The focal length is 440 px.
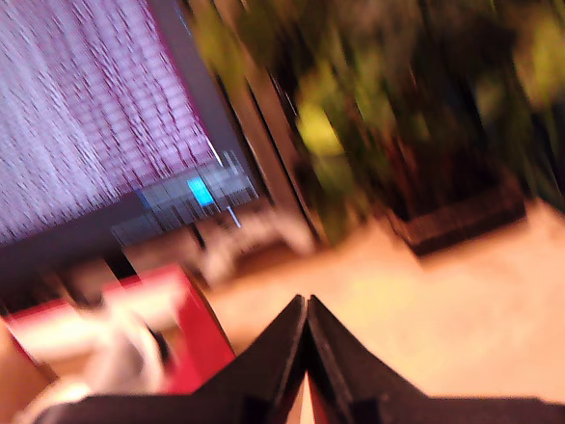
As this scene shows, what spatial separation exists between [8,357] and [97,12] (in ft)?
1.065

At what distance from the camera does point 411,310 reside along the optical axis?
39.6cm

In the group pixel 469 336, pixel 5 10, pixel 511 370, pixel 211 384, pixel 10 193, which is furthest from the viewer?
pixel 10 193

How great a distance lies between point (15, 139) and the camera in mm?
478

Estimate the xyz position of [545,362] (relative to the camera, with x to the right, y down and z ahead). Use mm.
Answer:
(178, 103, 293)

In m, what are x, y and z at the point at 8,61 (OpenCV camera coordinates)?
(-0.273, -0.151, 0.449)

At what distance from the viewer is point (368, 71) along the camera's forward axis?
384 mm

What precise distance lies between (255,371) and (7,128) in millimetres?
496

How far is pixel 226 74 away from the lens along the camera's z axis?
43.3 centimetres

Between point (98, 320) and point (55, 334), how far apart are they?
0.141 ft

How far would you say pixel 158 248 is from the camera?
0.668 meters

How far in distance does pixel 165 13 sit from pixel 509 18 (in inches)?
11.72

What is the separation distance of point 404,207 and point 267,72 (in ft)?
0.731

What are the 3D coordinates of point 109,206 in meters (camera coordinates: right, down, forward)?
(-0.190, -0.006, 0.491)

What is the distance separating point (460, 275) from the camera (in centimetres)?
41.1

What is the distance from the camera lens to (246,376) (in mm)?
85

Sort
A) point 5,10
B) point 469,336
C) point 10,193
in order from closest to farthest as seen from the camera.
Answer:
point 469,336 < point 5,10 < point 10,193

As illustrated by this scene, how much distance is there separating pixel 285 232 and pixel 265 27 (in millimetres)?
255

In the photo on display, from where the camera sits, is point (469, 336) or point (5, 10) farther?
point (5, 10)

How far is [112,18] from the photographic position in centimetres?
42.0

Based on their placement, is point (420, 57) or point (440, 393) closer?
point (440, 393)

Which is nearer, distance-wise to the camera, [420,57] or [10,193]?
[420,57]

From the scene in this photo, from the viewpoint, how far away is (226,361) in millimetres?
408
